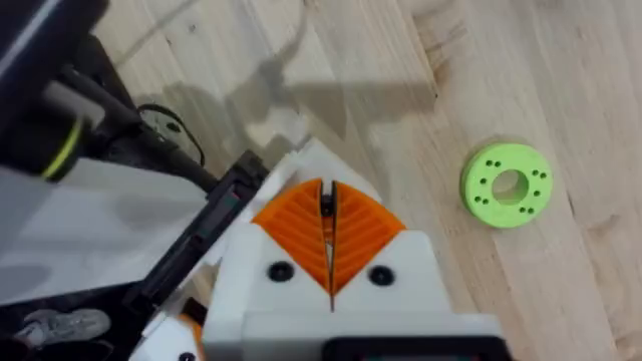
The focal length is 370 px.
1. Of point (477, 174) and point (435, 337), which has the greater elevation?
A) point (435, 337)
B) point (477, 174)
A)
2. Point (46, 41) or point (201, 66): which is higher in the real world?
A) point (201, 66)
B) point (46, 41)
B)
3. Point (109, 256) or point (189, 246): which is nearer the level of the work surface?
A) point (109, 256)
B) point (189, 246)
B)
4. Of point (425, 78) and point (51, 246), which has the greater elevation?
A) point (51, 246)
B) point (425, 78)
A)
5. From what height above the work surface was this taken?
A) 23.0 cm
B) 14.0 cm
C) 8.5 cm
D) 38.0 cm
D)
